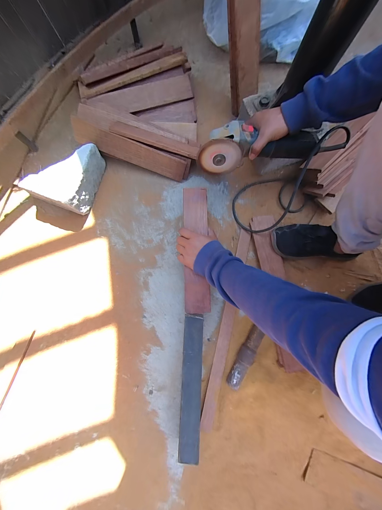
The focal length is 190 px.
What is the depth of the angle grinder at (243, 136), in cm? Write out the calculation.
Edge pixels: (198, 157), (316, 136)
Physical size ≈ 28.2 cm
Size in pixels = √((316 - 198)² + (157 - 136)²) = 120 px
Distance from the camera = focal length · physical size / size in pixels = 190 · 28.2 / 120 = 44.6 cm
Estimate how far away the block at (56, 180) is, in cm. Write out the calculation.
Edge pixels: (18, 181), (90, 209)
Physical size ≈ 23.4 cm
Size in pixels = √((90 - 18)² + (209 - 181)²) = 77 px
Distance from the camera = focal length · physical size / size in pixels = 190 · 23.4 / 77 = 57.7 cm
